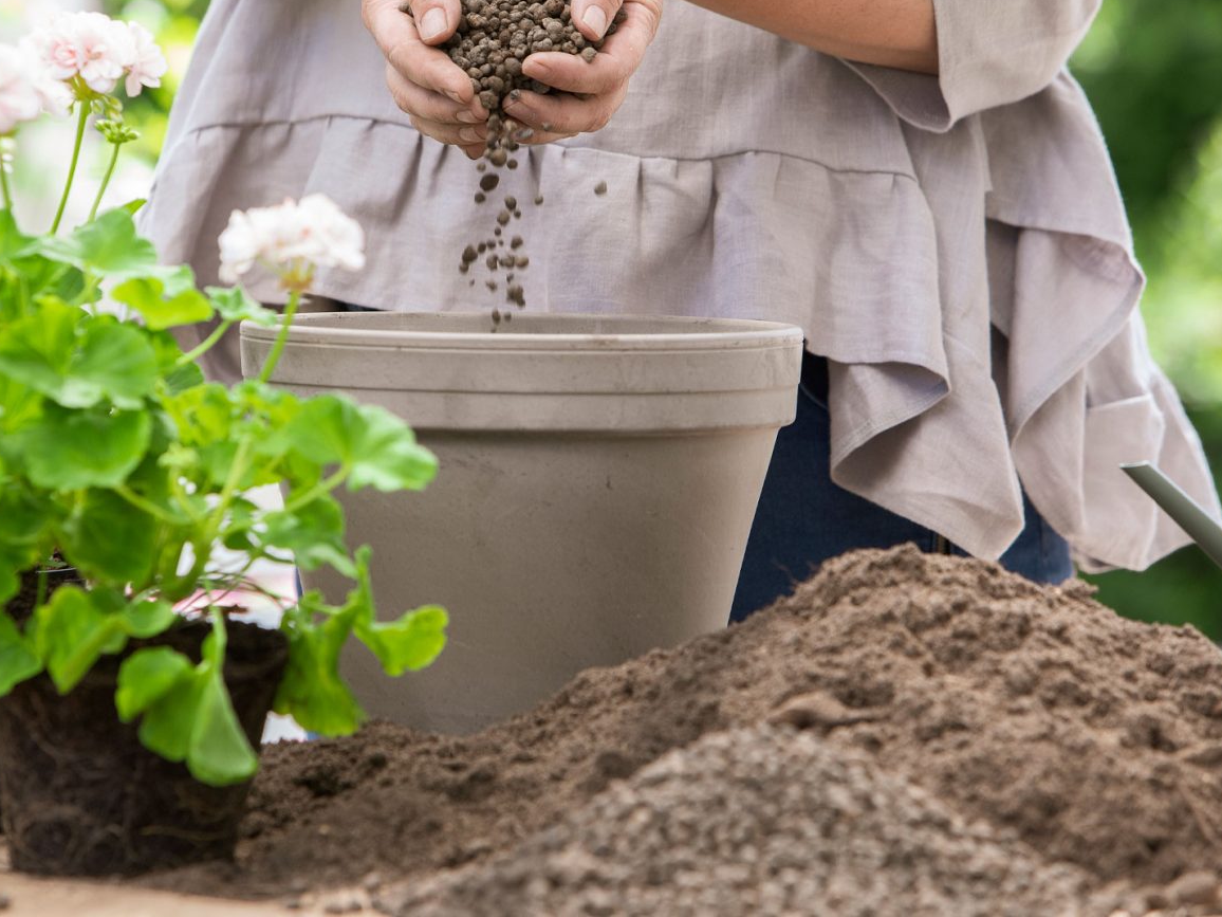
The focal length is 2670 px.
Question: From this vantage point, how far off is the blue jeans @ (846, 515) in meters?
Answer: roughly 1.62 m

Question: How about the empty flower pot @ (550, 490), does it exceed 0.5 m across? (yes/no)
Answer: no

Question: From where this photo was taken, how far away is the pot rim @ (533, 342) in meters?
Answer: roughly 1.27 m

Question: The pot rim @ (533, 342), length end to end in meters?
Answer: roughly 0.27 m

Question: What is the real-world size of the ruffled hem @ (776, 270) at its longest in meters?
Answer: roughly 0.61 m

